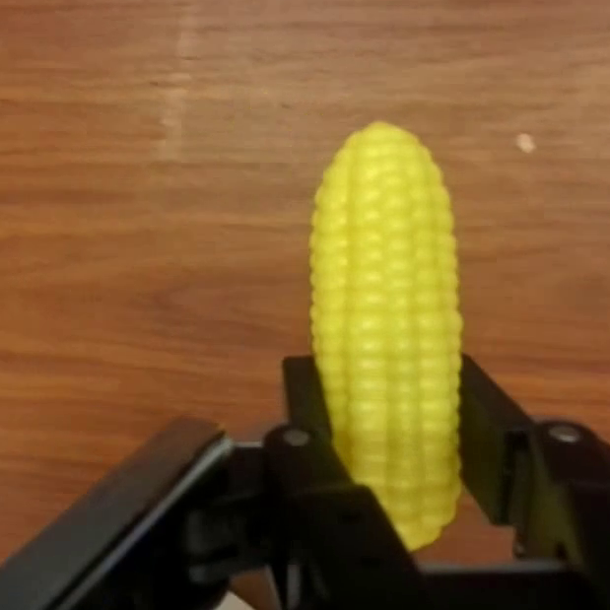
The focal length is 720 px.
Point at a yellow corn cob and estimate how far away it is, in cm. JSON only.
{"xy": [384, 247], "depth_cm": 14.8}
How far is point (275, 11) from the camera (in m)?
0.232
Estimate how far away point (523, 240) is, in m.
0.230
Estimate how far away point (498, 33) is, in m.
0.225
